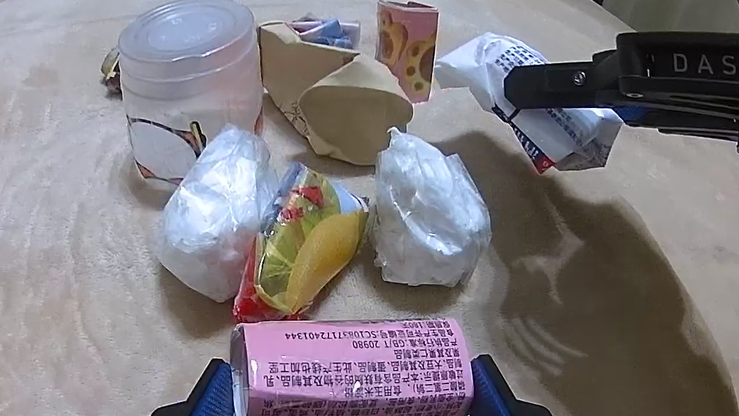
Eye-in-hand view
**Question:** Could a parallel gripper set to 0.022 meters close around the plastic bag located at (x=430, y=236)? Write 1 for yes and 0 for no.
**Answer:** 0

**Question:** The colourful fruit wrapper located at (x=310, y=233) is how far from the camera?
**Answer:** Maybe 14.4 centimeters.

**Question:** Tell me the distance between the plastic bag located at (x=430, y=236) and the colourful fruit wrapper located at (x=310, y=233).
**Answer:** It comes to 4.4 centimeters.

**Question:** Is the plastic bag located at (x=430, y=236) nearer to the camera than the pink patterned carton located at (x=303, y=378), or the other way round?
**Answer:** That's the pink patterned carton.

